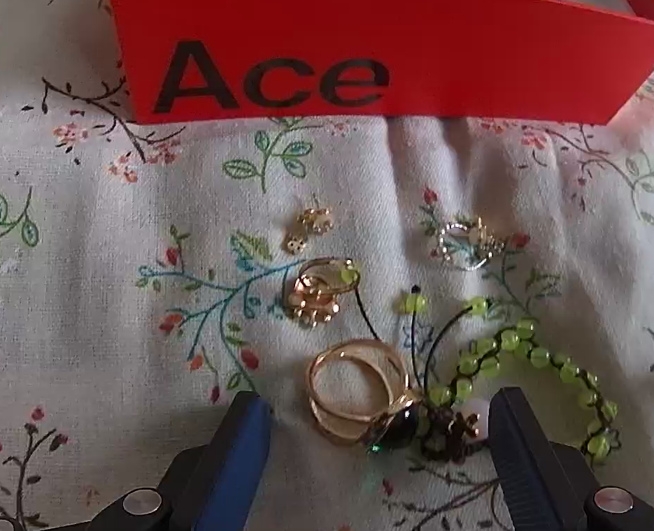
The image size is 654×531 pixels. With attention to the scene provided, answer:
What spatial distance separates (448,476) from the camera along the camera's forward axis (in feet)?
0.395

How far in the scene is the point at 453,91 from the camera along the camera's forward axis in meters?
0.159

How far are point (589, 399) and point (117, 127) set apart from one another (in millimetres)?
162

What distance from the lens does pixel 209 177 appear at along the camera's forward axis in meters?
0.147

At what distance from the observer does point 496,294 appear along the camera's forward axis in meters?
0.147

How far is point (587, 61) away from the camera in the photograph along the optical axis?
0.145 m

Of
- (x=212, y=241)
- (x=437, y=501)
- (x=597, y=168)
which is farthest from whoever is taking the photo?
(x=597, y=168)

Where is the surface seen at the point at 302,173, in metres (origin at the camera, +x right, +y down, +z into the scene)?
(-0.008, -0.028, 0.155)

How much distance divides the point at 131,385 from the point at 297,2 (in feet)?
0.342

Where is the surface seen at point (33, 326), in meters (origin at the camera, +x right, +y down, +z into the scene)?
(-0.078, 0.016, 0.119)

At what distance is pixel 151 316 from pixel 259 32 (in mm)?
79

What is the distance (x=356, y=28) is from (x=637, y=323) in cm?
12.2

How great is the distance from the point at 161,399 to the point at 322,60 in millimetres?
102

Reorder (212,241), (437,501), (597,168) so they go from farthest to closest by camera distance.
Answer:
(597,168) → (212,241) → (437,501)

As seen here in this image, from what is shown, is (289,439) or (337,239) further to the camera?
(337,239)

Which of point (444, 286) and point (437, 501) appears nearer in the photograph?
point (437, 501)

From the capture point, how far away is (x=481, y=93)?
16.0 cm

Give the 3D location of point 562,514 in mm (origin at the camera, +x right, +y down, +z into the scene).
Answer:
(35, 39, 67)

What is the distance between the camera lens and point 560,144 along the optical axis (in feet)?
0.558

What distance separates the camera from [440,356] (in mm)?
136

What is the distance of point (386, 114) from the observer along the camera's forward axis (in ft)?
0.551

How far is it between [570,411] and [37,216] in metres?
0.160

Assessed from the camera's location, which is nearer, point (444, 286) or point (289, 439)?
point (289, 439)
